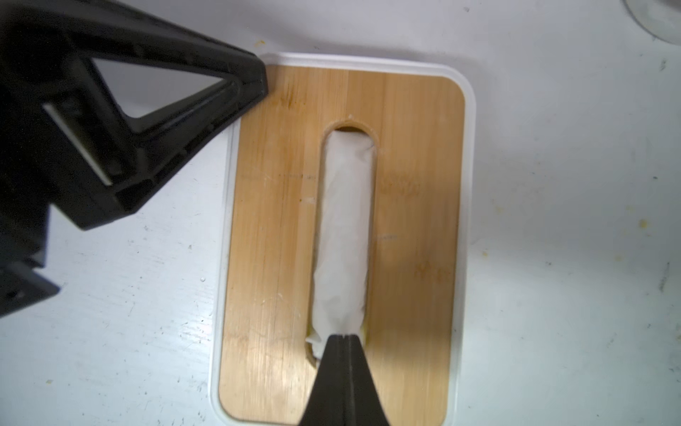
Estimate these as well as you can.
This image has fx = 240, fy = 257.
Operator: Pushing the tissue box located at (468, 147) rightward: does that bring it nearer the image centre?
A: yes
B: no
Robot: B
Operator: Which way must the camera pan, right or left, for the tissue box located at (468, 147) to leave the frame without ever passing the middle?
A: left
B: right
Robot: A
